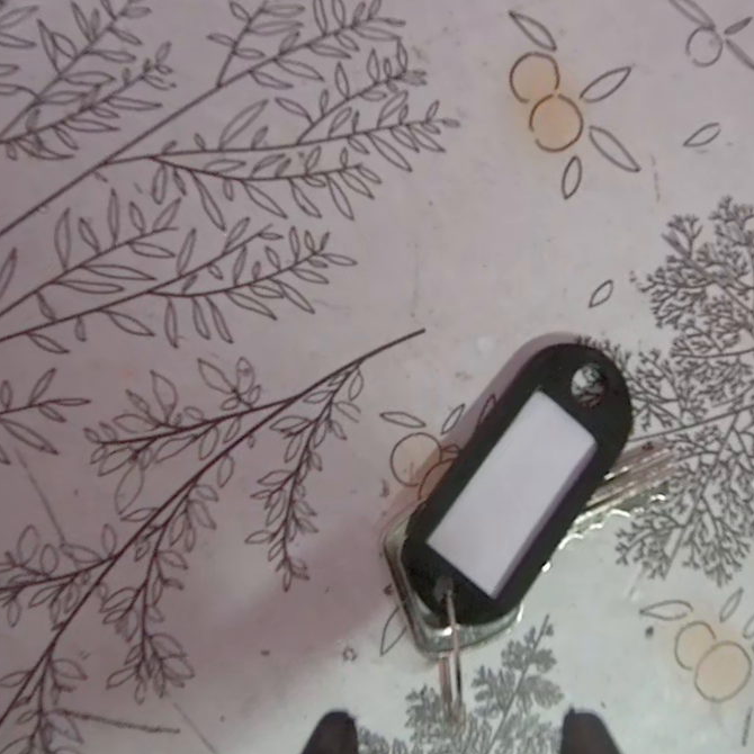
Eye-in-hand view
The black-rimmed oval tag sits 12.3 cm from the camera.
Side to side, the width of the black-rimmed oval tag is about 2.2 cm.
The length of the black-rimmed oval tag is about 4.9 cm.
